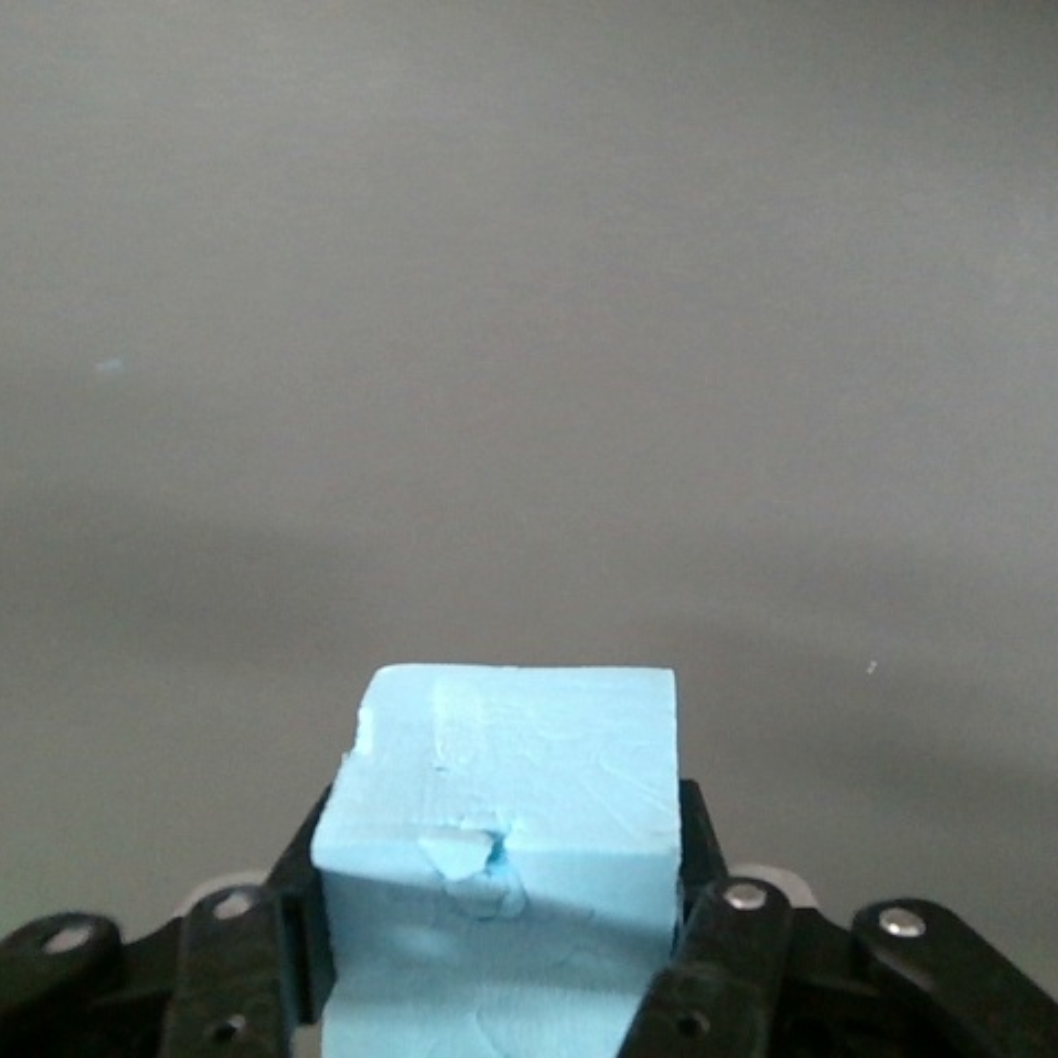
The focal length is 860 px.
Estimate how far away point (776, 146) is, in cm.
37.2
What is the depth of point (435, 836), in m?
0.121
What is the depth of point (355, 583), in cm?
43.5
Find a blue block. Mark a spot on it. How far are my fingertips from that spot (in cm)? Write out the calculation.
Where the fingertips would meet: at (515, 861), depth ≈ 16.4 cm
Blue block: at (497, 843), depth ≈ 12.0 cm
Forward = object depth − fingertip depth = 12.0 − 16.4 = -4.4 cm
Right of the fingertips ≈ 0.0 cm
Down from the fingertips ≈ -1.9 cm
Straight-line distance = √(forward² + right² + down²) = √((-4.4)² + 0.0² + (-1.9)²) = 4.8 cm
